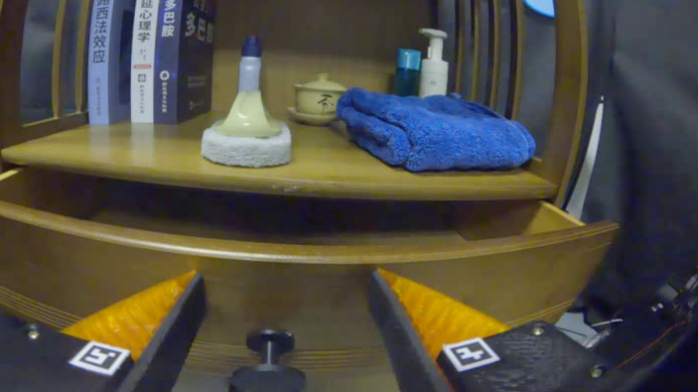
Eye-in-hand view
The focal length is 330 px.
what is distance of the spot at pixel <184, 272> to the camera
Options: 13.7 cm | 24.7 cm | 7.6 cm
13.7 cm
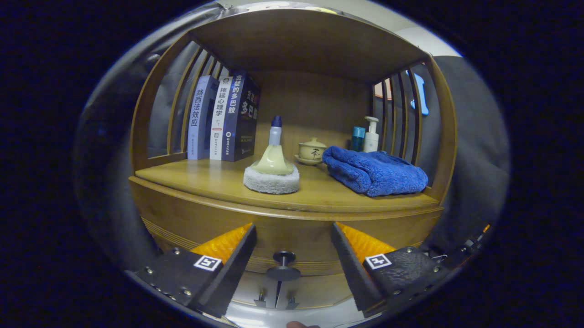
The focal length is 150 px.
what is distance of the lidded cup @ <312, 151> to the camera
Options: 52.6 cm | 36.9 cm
36.9 cm
